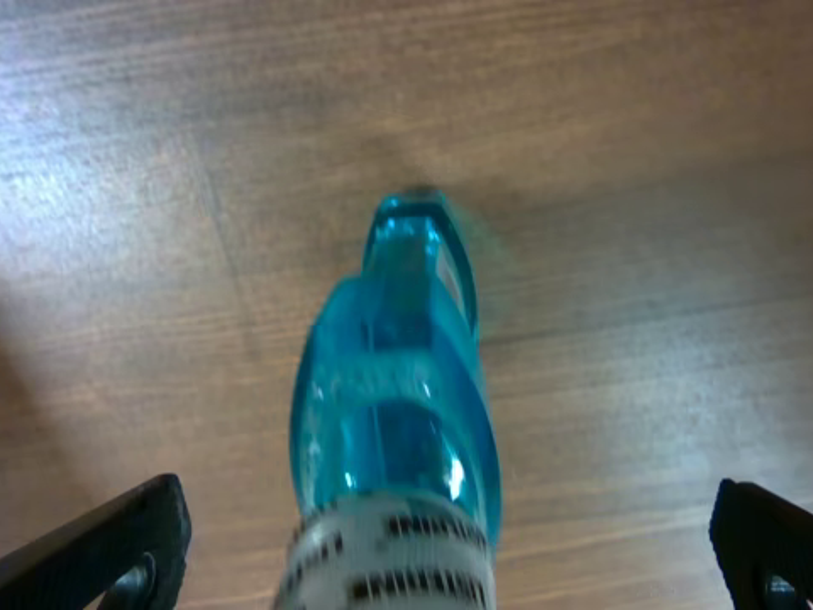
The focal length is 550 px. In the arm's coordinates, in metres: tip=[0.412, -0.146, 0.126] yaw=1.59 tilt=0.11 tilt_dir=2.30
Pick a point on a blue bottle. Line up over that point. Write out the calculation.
Blue bottle: pixel (392, 424)
Going straight down, the gripper lands at: (462, 505)
Offset right in the image ≈ -0.012 m
Offset up in the image ≈ 0.017 m
Image right, in the arm's axes = (cos(yaw), sin(yaw)) = (cos(1.59), sin(1.59)) = (-0.019, 1.000)
Image up, in the arm's axes = (-sin(yaw), cos(yaw)) = (-1.000, -0.019)
Move = offset right × image right + offset up × image up = -0.012 × (-0.019, 1.000) + 0.017 × (-1.000, -0.019) = (-0.017, -0.012) m
Target = tip + move = (0.412, -0.146) + (-0.017, -0.012) = (0.395, -0.158) m
Distance to move = √((-0.017)² + (-0.012)²) = 0.021 m
Lined up before moving (within 0.02 m)? 0.021 ≥ 0.02, so no
